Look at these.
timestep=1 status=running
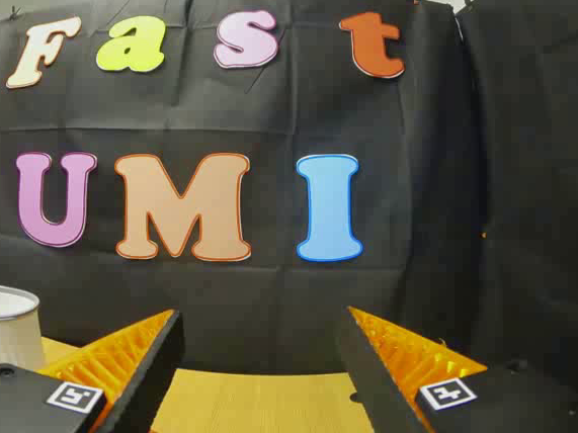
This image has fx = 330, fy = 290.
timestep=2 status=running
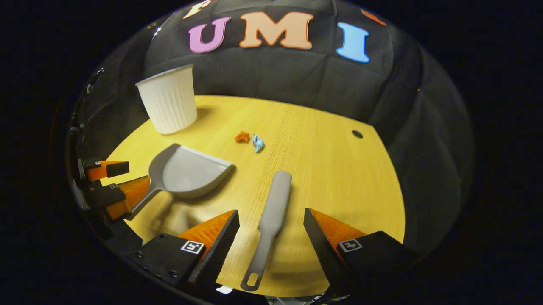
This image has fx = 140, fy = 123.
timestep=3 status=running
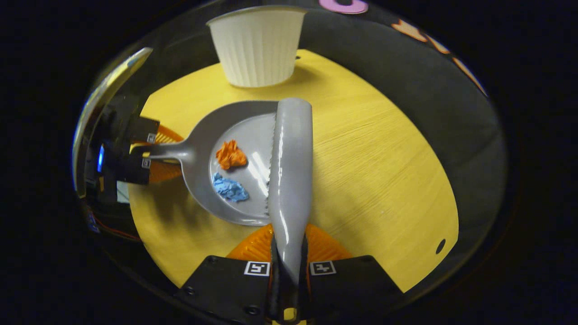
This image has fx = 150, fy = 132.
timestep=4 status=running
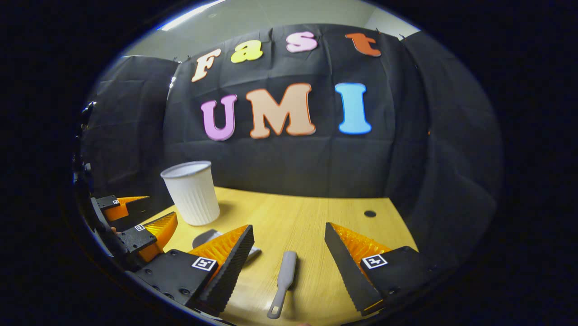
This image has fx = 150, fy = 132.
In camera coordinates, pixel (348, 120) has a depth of 457 millimetres.
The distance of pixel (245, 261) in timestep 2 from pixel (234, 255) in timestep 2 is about 21 millimetres.
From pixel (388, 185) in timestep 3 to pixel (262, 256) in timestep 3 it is 232 millimetres.
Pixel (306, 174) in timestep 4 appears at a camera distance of 578 millimetres.
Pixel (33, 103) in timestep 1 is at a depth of 741 millimetres.
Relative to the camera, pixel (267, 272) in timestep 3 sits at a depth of 61 millimetres.
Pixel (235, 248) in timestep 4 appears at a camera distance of 92 millimetres.
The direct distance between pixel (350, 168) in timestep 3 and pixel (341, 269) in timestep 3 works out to 184 millimetres.
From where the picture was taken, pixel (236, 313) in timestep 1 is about 728 millimetres away.
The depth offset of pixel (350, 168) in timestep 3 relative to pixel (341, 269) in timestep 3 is 155 millimetres.
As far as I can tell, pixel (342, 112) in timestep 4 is 456 millimetres from the camera.
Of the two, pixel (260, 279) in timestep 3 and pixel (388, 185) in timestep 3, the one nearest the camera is pixel (260, 279) in timestep 3.
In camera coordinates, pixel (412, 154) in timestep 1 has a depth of 794 millimetres.
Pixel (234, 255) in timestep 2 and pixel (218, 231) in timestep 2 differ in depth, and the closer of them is pixel (218, 231) in timestep 2.
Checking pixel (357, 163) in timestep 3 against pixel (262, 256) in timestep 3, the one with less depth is pixel (262, 256) in timestep 3.
